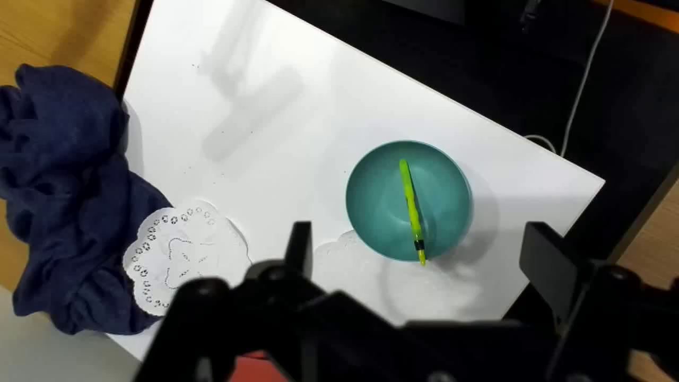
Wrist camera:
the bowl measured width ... 0.173 meters
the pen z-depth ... 0.570 meters
